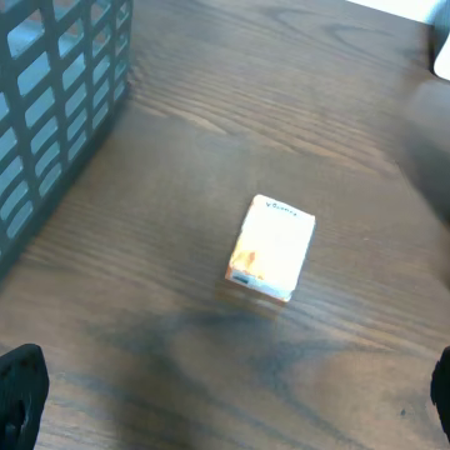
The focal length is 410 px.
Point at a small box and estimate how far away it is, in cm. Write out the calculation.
Location: (273, 244)
Endpoints: (256, 290), (287, 205)
Span in the image = sqrt((287 - 256)^2 + (290 - 205)^2) = 90 px
Real span ≈ 7.3 cm
Distance from the camera = focal length * real span / span in the image = 410 * 7.3 / 90 = 33.3 cm
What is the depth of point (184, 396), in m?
0.265
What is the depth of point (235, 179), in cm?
36.8
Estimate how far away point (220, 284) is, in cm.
31.2
